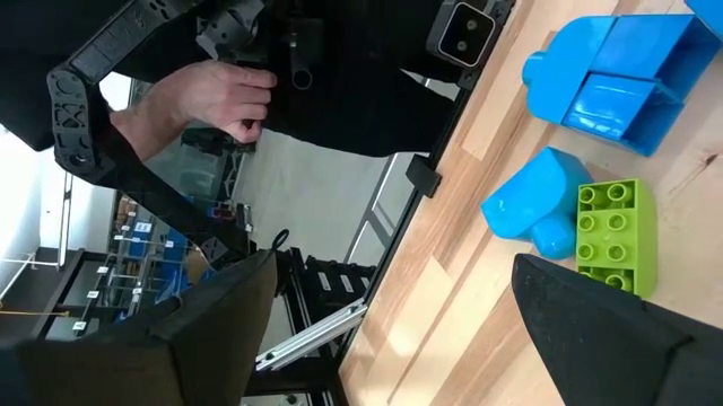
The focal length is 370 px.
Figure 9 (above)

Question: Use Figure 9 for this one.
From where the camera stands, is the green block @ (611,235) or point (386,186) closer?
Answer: The green block @ (611,235).

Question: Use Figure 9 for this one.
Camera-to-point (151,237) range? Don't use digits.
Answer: Five hundred seventy-three centimetres.

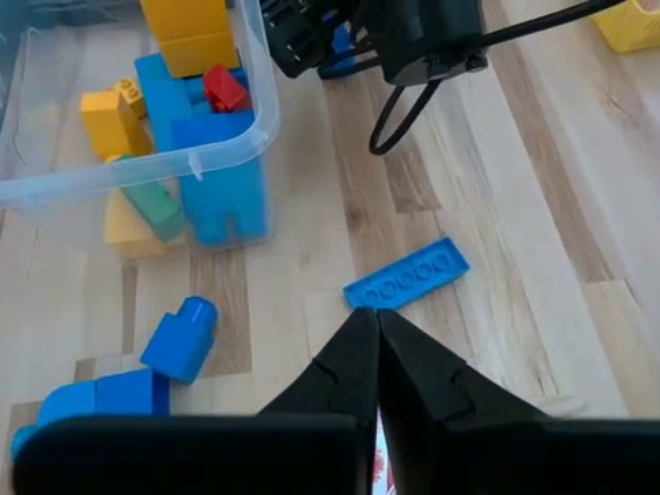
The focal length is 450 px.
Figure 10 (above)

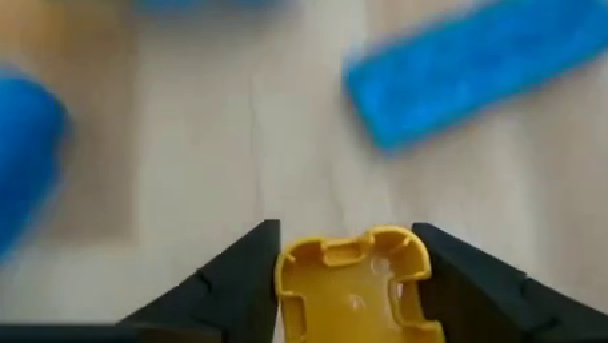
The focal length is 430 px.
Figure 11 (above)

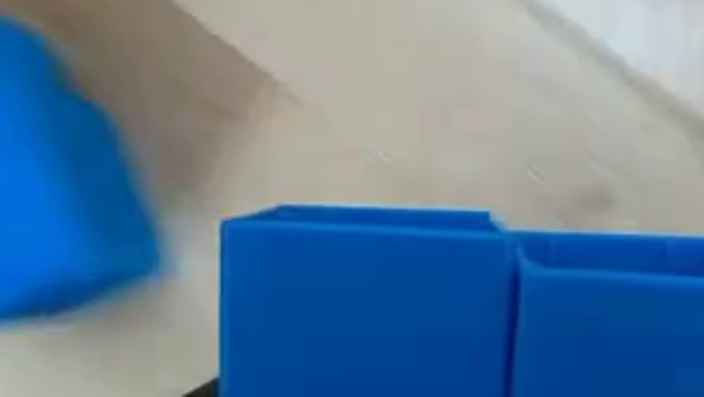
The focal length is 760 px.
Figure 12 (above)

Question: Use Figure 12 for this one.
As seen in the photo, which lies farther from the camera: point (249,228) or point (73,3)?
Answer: Point (73,3).

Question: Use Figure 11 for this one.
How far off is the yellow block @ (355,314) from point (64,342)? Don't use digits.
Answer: Six centimetres.

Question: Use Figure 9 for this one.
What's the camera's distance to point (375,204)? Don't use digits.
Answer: Two hundred twenty-one centimetres.

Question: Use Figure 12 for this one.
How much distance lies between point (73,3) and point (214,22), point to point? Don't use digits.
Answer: Three centimetres.

